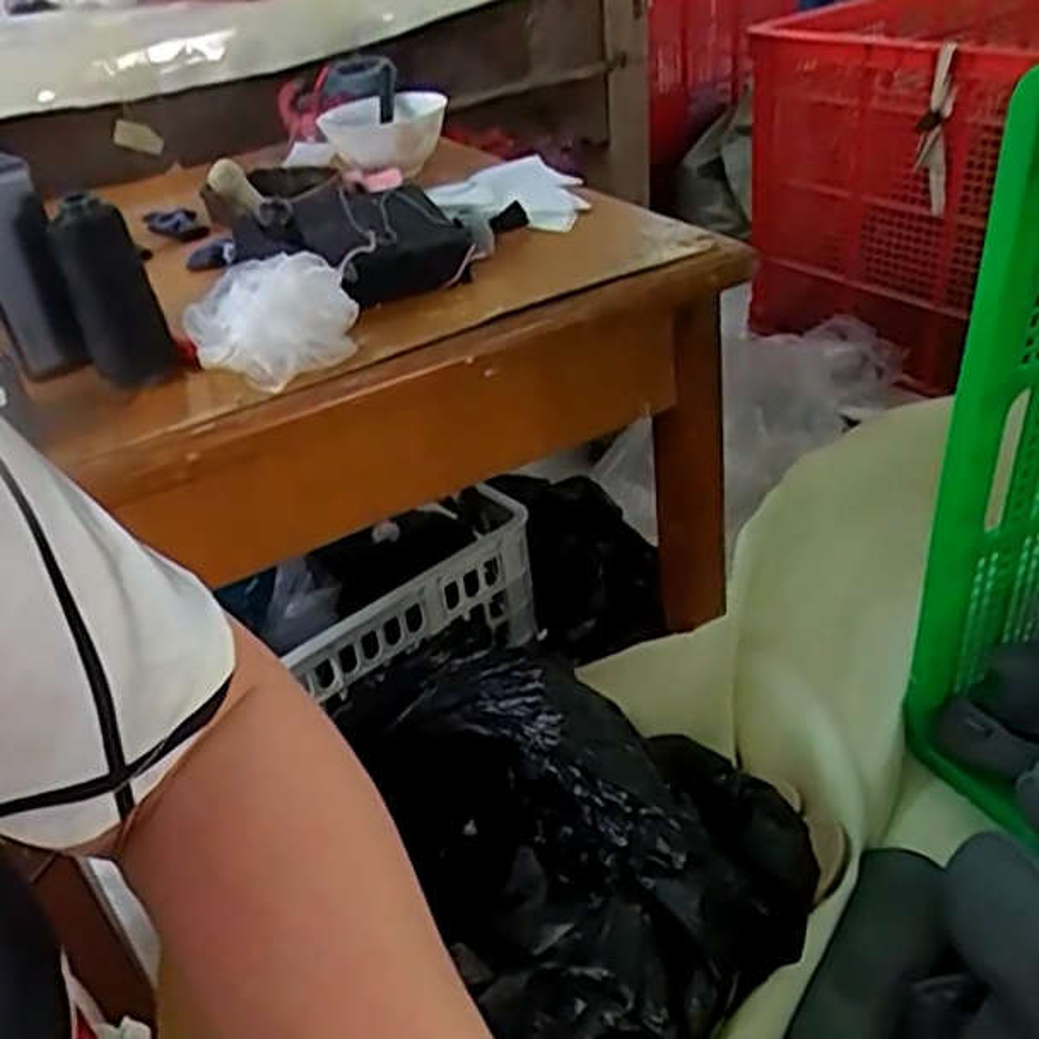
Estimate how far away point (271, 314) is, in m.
0.56
